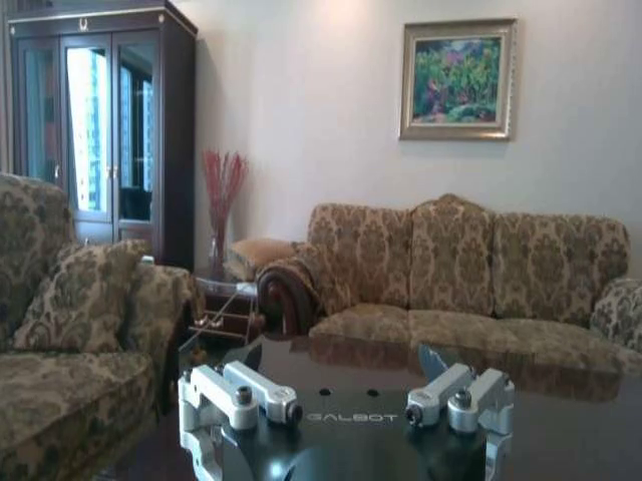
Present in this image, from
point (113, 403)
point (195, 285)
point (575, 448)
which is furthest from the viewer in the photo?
point (195, 285)

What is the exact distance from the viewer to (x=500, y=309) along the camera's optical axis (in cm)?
206.8

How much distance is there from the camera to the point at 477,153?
2.430 meters

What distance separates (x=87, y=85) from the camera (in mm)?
2743

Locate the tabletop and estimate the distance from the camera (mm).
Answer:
[562, 432], 784 mm

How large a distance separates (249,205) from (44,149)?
6.125 ft

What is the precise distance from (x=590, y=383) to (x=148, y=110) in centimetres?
296.6

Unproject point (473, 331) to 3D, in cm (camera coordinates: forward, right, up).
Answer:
(166.8, 77.3, -34.1)

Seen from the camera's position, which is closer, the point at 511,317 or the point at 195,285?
the point at 195,285

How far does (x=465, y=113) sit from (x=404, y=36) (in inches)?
25.28

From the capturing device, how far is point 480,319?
1948 millimetres

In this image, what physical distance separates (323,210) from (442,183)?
0.932 meters

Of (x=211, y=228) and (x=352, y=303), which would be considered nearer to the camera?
(x=352, y=303)

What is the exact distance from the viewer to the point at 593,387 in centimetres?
104.6

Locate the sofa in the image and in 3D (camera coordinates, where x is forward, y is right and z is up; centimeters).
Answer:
(462, 281), at (214.4, 91.9, -19.0)

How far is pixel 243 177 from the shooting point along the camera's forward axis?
2851 millimetres

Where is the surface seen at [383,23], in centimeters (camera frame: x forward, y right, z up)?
(253.8, 46.9, 128.4)

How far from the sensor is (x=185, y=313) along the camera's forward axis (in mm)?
1404

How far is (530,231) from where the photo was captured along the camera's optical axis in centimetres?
207.9
